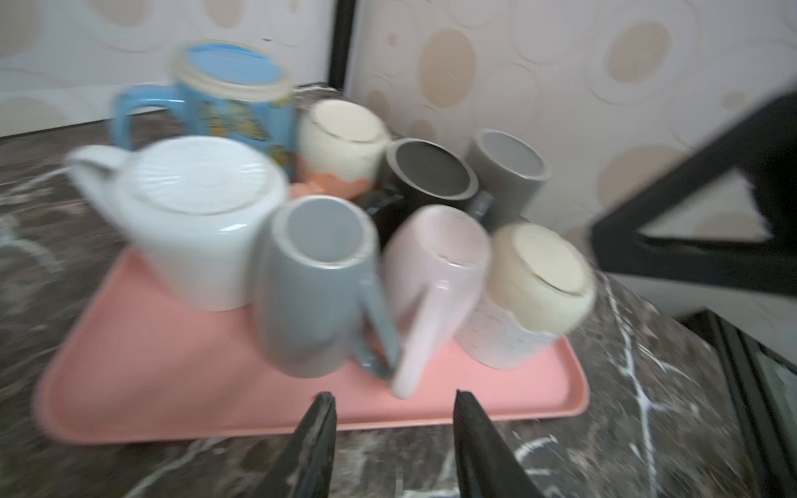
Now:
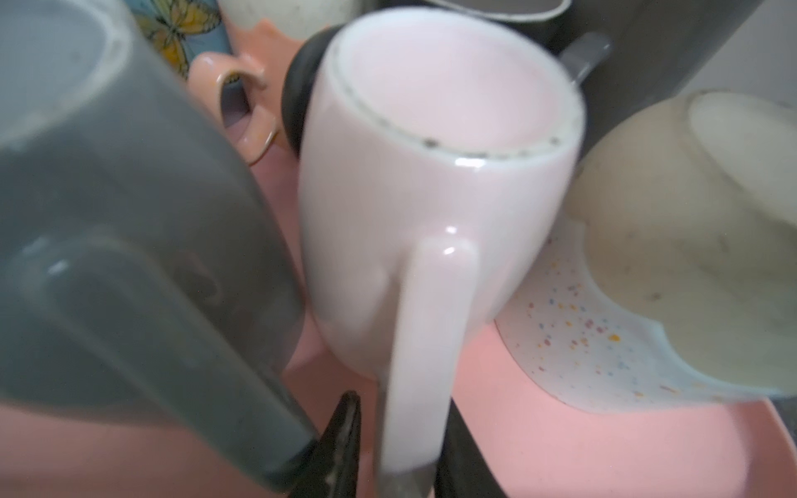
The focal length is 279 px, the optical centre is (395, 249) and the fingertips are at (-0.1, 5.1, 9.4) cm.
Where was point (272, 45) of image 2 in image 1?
[331, 182]
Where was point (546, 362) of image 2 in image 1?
[475, 342]
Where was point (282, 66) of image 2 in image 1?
[333, 190]
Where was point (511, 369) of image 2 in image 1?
[459, 352]
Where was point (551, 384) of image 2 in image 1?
[479, 355]
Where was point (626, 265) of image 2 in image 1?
[498, 290]
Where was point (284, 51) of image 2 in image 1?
[337, 185]
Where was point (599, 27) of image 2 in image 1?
[486, 189]
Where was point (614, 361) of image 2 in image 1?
[500, 332]
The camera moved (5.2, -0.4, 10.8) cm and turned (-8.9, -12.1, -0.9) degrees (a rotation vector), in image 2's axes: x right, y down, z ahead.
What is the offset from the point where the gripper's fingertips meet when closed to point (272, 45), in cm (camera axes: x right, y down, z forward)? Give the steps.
In image 1: (331, 182)
Lens distortion: small
With the camera's turn undone = (331, 182) rotated by (8.9, 12.1, 0.9) degrees = (391, 136)
Shift in x = 391 - 272 = 119 px
Pixels from centre = 391 - 395 = -4 px
Depth = (focal length * move right - pixels from centre * move ahead) / shift = (279 * 5.2 - (-4) * 10.8) / 119 = (1450.8 - (-43.2)) / 119 = 1494 / 119 = 12.6 cm
Right of the camera ≈ -5.5 cm
Down from the camera ≈ -8.7 cm
From the fingertips = (right, down, depth) - fingertips = (-5.5, -8.7, 12.6) - (-0.1, 5.1, 9.4) = (-5.4, -13.8, 3.2) cm
Between the fingers? no
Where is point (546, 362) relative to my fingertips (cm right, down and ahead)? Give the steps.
In image 1: (475, 342)
Lens distortion: small
With the camera's turn undone = (475, 342) rotated by (8.9, 12.1, 0.9) degrees = (538, 303)
Shift in y = 303 - 362 = -59 px
Pixels from centre = 303 - 249 = 54 px
Depth = (focal length * move down - pixels from centre * move ahead) / shift = (279 * (-0.4) - 54 * 10.8) / (-59) = (-111.6 - 583.2) / (-59) = -694.8 / (-59) = 11.8 cm
Right of the camera ≈ 6.4 cm
Down from the camera ≈ 4.5 cm
From the fingertips = (right, down, depth) - fingertips = (6.4, 4.5, 11.8) - (-0.1, 5.1, 9.4) = (6.5, -0.6, 2.4) cm
Between the fingers? no
